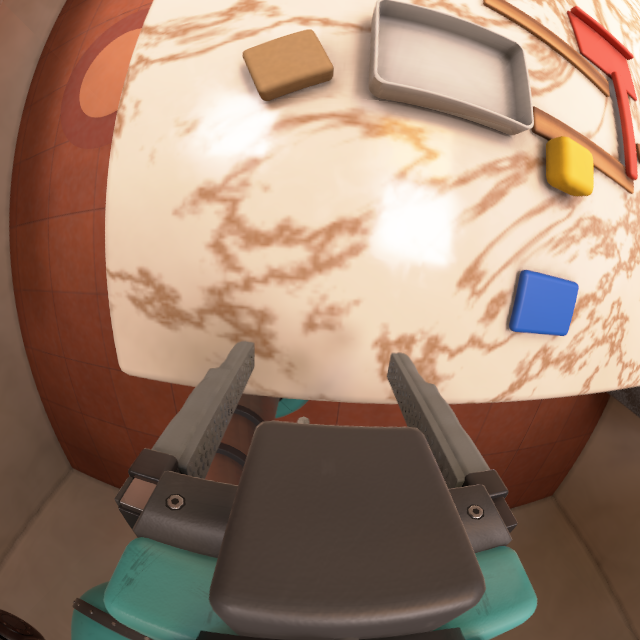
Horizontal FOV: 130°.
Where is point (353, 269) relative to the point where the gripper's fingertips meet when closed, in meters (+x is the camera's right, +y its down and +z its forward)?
(0.025, -0.063, 0.050)

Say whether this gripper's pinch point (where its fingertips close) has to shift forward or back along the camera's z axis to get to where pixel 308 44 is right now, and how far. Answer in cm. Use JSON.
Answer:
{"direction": "back", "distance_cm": 2.7}

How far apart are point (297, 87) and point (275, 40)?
47 mm

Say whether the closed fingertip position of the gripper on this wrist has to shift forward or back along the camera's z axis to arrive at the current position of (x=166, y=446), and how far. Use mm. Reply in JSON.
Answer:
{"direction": "back", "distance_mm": 93}

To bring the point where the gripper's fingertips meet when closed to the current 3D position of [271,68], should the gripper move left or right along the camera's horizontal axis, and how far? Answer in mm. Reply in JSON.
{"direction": "left", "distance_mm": 37}

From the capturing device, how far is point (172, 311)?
22.8 cm

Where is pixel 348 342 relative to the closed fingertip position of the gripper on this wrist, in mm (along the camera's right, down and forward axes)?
(22, -5, 68)

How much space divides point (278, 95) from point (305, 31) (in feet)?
0.203

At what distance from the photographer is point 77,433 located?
143.2cm

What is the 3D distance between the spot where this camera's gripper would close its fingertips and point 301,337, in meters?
0.070

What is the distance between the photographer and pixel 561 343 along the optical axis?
236 mm

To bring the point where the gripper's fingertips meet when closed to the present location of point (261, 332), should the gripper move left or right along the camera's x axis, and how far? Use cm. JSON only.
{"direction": "left", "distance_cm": 5.0}

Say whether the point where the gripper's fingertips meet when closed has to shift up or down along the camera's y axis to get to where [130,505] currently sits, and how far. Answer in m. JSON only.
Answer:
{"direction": "down", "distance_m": 0.022}

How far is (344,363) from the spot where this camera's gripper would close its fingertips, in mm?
78

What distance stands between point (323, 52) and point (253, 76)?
0.055 m

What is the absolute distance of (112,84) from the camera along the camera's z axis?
77.8cm

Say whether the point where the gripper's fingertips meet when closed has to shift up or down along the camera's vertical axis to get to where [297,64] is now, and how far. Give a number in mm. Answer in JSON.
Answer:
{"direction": "up", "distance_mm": 211}

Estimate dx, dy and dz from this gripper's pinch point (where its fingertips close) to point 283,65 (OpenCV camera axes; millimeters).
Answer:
(-28, -210, -20)

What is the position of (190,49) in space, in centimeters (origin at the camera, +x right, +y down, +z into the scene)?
(-11.7, -24.4, 15.2)

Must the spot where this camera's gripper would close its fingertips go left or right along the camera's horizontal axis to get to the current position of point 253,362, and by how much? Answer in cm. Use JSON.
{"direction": "left", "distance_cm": 4.0}
